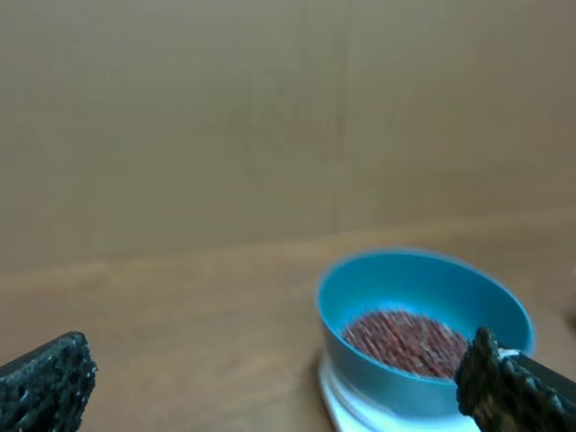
end effector to the blue bowl near (423, 282) axial: 10.1 inches
the blue bowl near (423, 282) L/R: Right
